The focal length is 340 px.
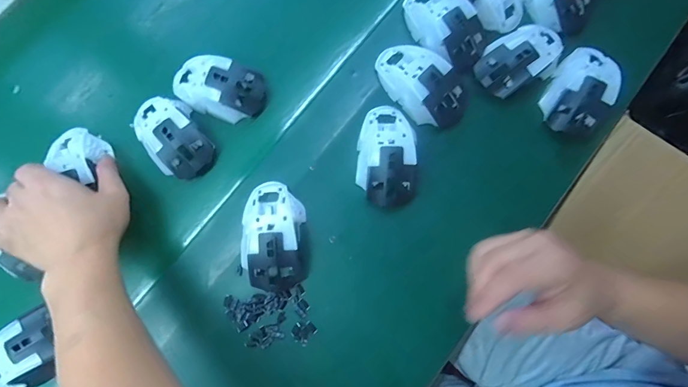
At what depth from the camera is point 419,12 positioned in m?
0.411

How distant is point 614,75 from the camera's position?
375 millimetres

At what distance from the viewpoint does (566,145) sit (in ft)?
1.288

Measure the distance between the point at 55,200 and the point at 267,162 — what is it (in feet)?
0.675

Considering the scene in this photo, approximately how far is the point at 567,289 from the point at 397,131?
217mm

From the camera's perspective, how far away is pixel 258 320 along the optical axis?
37.4 centimetres

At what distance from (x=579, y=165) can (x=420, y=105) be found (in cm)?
19.7

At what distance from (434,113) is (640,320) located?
27.7 cm

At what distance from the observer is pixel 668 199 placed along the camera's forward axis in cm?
45.8

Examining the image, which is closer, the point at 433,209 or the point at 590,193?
the point at 433,209

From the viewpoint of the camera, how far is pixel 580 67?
39.0 centimetres

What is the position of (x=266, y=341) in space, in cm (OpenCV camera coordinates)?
(-8.4, 15.8, 37.1)

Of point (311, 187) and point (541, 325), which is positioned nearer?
point (541, 325)

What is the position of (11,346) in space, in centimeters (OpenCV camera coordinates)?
(-33.3, 15.3, 34.8)

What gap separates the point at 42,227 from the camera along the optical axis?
1.022 feet

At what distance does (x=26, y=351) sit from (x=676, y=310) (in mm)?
626

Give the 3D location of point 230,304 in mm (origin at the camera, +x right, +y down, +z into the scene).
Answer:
(-124, 120, 376)

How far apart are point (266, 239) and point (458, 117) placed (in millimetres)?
261

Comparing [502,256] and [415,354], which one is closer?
[502,256]

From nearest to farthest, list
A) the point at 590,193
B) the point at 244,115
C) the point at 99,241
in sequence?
the point at 99,241
the point at 244,115
the point at 590,193

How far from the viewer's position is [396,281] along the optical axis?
384 millimetres

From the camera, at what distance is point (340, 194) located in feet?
1.321

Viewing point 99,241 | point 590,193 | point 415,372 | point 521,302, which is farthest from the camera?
point 590,193
